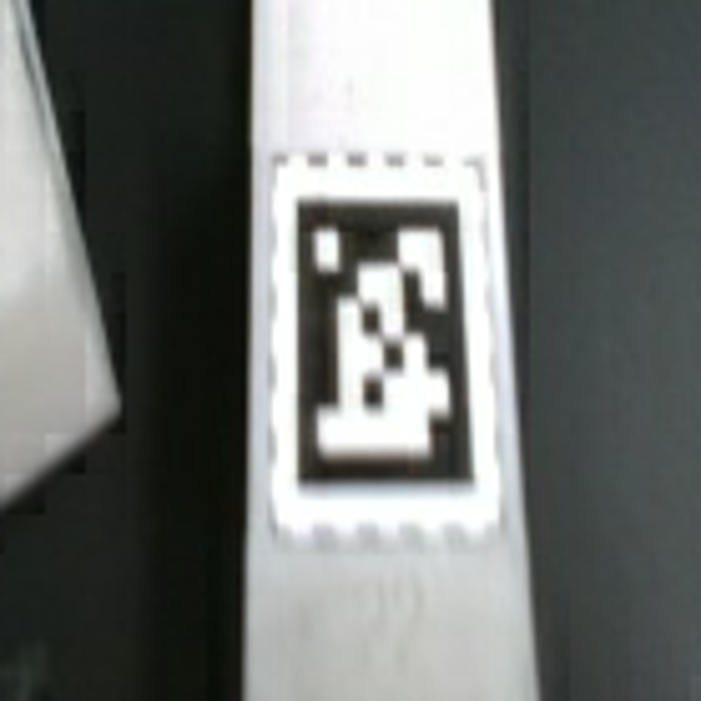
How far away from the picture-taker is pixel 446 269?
0.311ft

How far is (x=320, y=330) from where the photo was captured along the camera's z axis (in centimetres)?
9.2

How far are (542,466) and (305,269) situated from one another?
0.047 m

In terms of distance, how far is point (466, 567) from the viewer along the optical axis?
0.287 ft

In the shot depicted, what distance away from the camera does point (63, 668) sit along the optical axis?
0.365ft

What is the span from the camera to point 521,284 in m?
0.128

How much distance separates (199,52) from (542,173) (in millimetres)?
59

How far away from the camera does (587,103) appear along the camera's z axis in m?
0.136

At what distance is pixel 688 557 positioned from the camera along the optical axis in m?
0.121

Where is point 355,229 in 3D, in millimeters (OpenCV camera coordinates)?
(1, -8, 95)

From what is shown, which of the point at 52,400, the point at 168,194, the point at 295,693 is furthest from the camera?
the point at 168,194

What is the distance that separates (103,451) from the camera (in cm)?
11.8

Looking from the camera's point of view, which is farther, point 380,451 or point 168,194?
point 168,194

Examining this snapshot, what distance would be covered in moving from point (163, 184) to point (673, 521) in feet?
0.277

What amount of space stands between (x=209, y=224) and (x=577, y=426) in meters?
0.060

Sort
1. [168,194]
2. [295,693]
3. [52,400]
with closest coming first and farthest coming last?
[295,693] → [52,400] → [168,194]

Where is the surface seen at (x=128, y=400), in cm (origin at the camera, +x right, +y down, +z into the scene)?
(-3.4, 0.4, 12.0)

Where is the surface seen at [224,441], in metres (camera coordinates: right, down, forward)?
(-0.019, 0.008, 0.120)

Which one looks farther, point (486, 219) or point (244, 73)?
point (244, 73)

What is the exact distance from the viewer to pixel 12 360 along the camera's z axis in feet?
0.314

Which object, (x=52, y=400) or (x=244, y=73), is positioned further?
(x=244, y=73)

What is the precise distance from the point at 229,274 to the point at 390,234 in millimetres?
39

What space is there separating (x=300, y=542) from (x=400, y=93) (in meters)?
0.034
